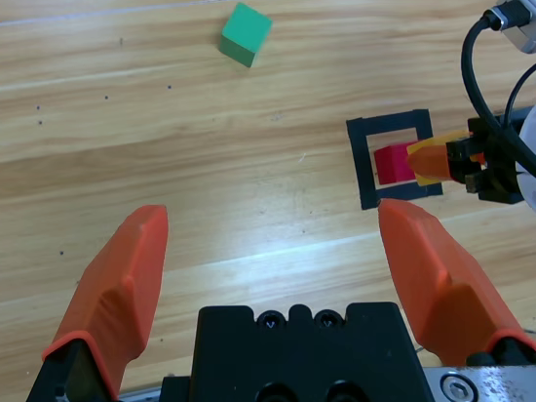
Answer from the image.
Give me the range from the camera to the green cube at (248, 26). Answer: ~38.5 cm
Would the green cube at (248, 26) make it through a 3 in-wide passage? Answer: yep
